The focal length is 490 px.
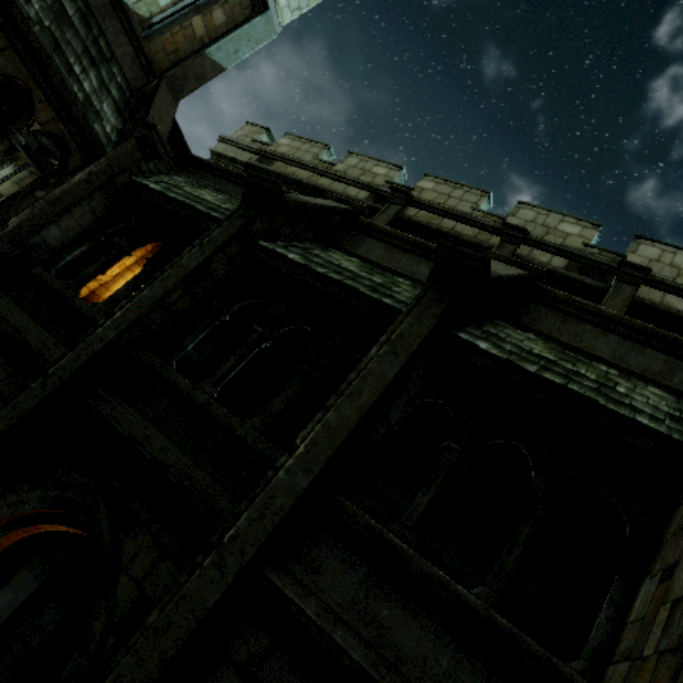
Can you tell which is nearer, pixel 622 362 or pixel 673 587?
pixel 673 587

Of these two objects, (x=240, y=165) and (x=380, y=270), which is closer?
(x=380, y=270)

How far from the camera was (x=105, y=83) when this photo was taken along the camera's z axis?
897cm

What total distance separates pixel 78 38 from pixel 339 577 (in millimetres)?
9475

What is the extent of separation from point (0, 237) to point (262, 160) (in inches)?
407

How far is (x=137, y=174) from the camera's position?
9.79 metres

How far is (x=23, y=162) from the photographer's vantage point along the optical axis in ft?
58.4

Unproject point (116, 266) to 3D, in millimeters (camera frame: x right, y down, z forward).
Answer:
(-6796, -2309, 14522)

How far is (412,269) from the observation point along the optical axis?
8560mm

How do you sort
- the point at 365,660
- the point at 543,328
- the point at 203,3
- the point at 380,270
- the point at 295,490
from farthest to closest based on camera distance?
the point at 203,3 → the point at 380,270 → the point at 543,328 → the point at 295,490 → the point at 365,660

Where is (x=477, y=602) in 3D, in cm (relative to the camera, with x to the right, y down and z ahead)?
(112, 214, 413)

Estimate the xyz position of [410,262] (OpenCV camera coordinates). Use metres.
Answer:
(1.23, -1.42, 8.66)

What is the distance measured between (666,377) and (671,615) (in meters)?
4.21

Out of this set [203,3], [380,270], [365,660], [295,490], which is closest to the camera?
[365,660]

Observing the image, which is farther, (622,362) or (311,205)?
(311,205)

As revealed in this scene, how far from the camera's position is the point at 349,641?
415cm

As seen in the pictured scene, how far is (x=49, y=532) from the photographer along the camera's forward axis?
32.8ft

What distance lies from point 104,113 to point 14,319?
13.8ft

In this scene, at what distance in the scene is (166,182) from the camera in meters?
9.81

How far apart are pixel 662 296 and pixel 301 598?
34.1 feet

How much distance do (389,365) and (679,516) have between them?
2960 millimetres

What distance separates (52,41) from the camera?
297 inches

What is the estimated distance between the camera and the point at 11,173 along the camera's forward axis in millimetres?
17456
